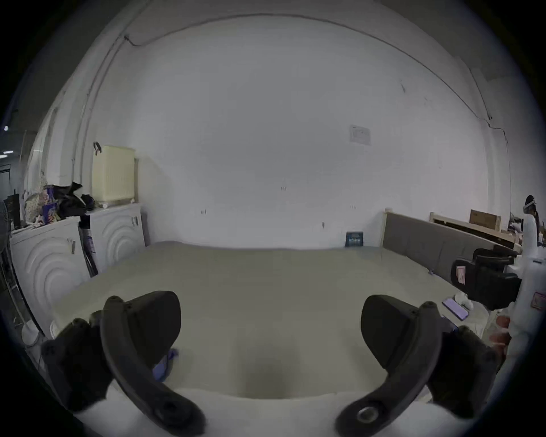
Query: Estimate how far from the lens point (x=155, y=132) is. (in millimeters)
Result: Approximately 1097 millimetres
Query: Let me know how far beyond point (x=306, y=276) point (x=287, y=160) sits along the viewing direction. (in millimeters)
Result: Approximately 372 millimetres
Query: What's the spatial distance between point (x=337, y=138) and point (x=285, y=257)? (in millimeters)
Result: Approximately 1037 millimetres
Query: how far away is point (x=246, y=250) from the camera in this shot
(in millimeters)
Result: Approximately 1205 millimetres
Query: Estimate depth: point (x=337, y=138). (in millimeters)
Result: Approximately 1160 millimetres
